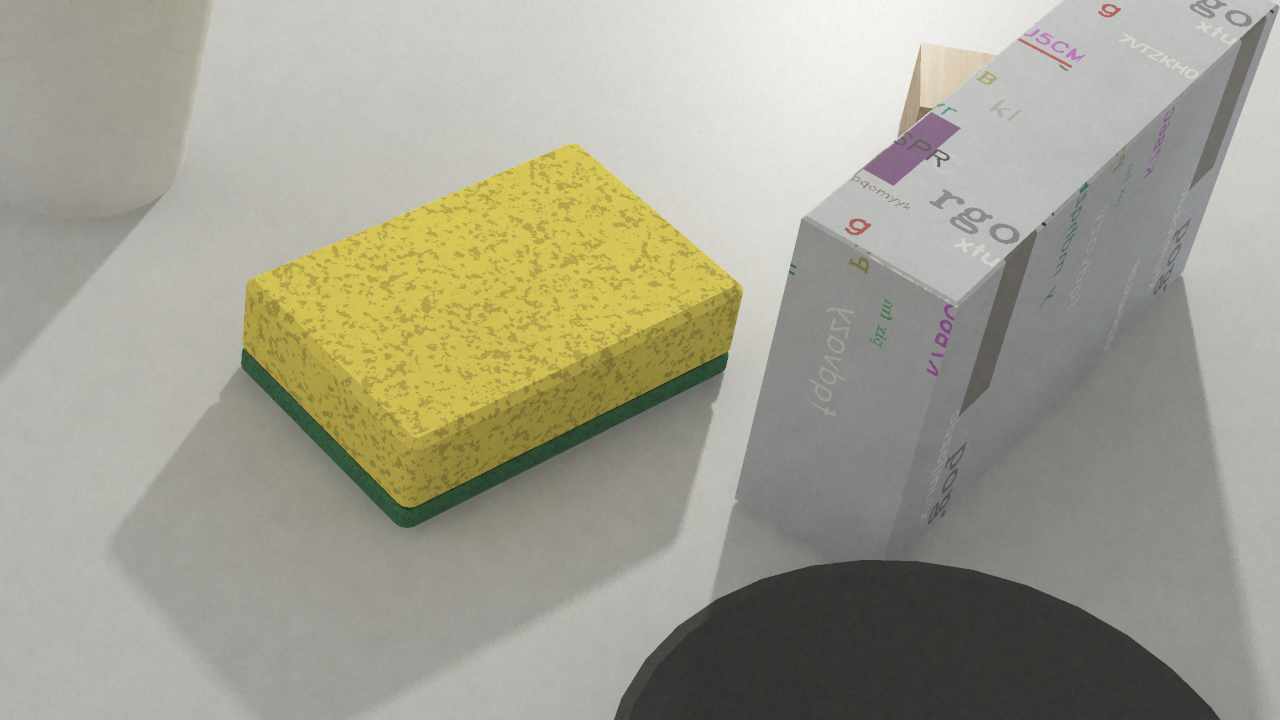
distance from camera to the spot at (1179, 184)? ~72.3 cm
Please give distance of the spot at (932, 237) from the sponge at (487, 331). ~11.4 cm
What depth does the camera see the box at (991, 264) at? ~62.4 cm
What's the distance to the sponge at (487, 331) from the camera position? ~67.7 cm
